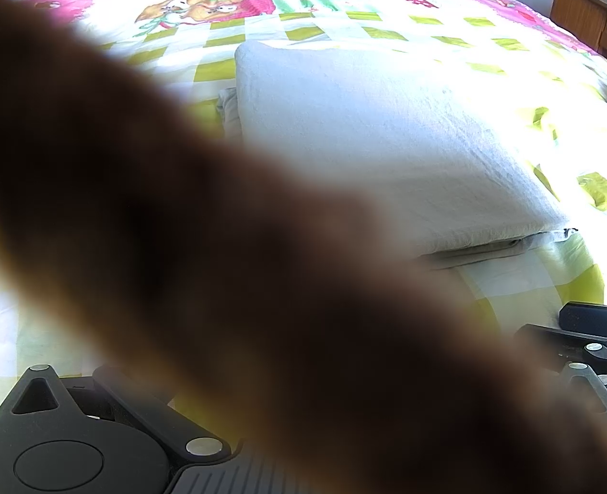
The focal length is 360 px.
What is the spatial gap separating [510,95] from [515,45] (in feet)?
0.73

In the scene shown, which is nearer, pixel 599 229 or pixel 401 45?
pixel 599 229

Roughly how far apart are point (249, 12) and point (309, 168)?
0.52 meters

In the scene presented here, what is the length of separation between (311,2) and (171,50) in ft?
1.03

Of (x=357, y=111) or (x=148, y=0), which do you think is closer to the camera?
(x=357, y=111)

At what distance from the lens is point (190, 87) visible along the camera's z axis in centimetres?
32.6

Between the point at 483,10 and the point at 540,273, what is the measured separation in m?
0.75

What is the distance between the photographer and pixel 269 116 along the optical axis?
21.5 cm

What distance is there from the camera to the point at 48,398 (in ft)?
0.25

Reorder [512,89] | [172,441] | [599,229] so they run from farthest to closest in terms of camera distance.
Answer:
1. [512,89]
2. [599,229]
3. [172,441]

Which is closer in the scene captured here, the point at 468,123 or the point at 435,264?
the point at 435,264

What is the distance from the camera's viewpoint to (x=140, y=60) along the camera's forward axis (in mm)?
409

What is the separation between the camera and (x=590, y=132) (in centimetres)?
31.0

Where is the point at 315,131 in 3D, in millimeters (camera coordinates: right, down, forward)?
(8, -73, 220)

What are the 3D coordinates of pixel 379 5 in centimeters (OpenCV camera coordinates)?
(14.5, -47.3, 57.3)

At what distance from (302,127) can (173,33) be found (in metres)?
0.43

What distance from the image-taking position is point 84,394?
3.18 inches

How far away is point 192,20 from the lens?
21.10 inches

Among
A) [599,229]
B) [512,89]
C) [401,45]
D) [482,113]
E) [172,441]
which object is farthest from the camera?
[401,45]

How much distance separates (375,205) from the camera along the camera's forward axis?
0.19 m

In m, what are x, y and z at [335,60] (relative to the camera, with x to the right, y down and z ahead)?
(0.026, -0.157, 0.272)

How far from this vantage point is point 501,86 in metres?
0.36

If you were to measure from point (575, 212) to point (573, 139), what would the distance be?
15.2cm
